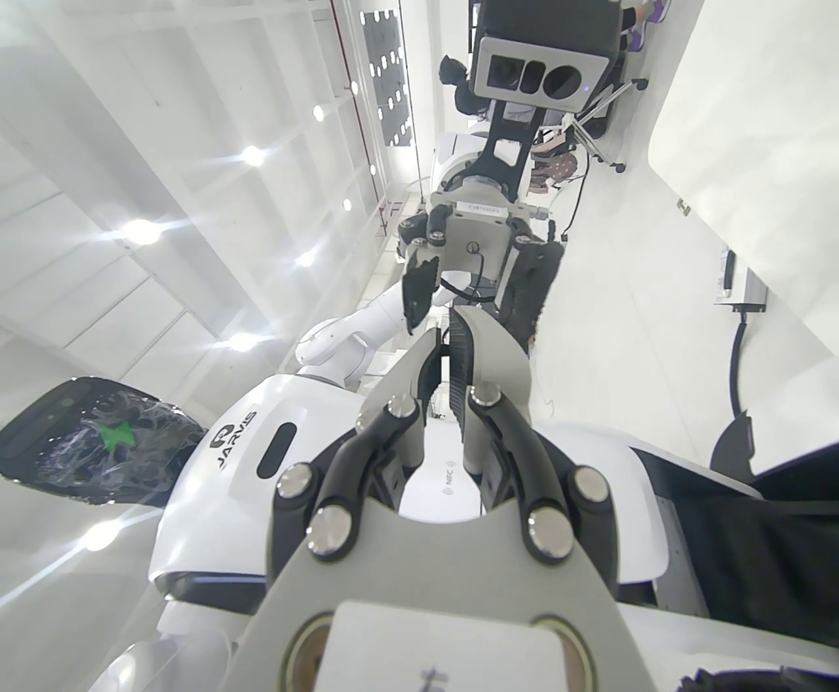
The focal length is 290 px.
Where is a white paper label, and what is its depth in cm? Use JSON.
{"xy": [377, 647], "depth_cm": 4.5}
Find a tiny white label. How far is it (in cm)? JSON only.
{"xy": [487, 210], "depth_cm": 19.5}
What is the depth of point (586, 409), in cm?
244.3
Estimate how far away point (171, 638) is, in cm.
31.8
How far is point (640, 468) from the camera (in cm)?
35.8
